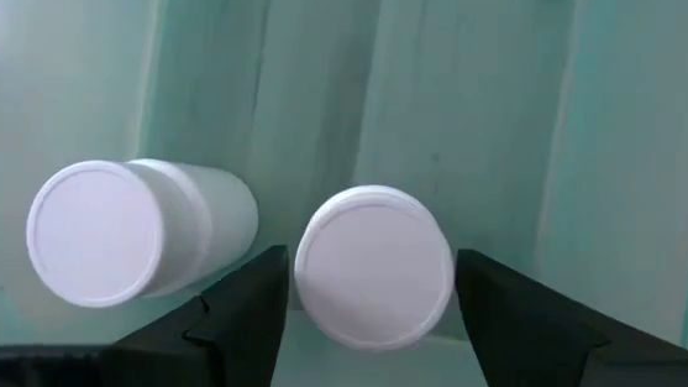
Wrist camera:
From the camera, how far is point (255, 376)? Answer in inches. That's 3.0 in.
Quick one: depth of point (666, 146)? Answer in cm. I'd estimate 15.8 cm.
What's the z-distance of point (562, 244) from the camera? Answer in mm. Around 157 mm.
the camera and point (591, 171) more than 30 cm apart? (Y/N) N
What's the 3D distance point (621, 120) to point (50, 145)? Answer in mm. Close to 241 mm.
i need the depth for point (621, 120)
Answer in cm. Maybe 16.0 cm.
